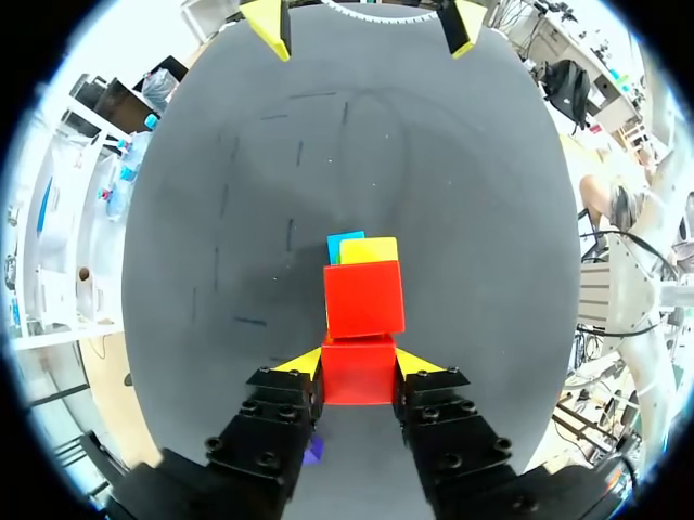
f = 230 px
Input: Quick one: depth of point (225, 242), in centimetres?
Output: 21.2 centimetres
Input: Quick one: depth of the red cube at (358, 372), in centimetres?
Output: 9.6 centimetres
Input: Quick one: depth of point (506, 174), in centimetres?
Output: 21.4 centimetres
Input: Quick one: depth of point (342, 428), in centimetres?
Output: 20.0 centimetres
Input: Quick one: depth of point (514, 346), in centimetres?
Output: 20.3 centimetres
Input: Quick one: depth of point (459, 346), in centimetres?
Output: 20.4 centimetres
